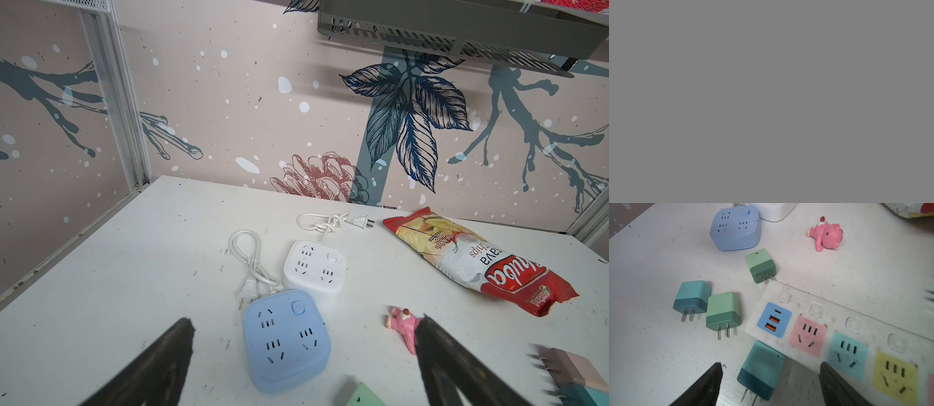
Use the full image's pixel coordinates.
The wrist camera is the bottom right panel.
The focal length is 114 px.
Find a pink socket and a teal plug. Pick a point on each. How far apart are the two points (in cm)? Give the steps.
Pink socket: pixel (807, 334), depth ≈ 12.9 cm
Teal plug: pixel (761, 370), depth ≈ 12.3 cm
Offset in the image plane ≈ 6.2 cm
Depth offset = 12.9 − 12.3 = 0.6 cm
Distance = √(offset in the image plane² + depth offset²) = √(6.2² + 0.6²) = 6.2 cm
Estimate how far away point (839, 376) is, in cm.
7.4
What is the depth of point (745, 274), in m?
0.212
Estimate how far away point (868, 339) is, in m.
0.121
